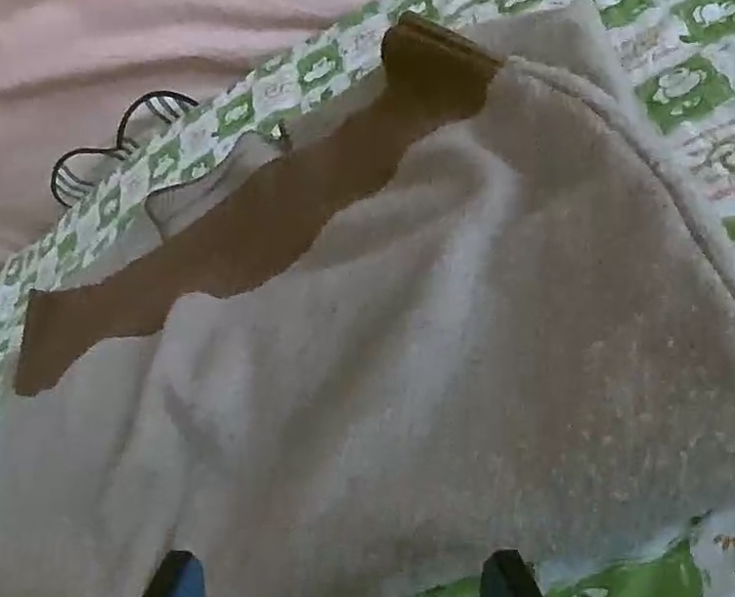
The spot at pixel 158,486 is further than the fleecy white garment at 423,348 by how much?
55mm.

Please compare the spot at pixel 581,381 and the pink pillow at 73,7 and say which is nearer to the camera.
The spot at pixel 581,381.

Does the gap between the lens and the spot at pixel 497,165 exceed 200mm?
Yes.

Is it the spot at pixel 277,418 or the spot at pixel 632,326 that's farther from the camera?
The spot at pixel 277,418.

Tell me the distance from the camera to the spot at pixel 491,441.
164mm.

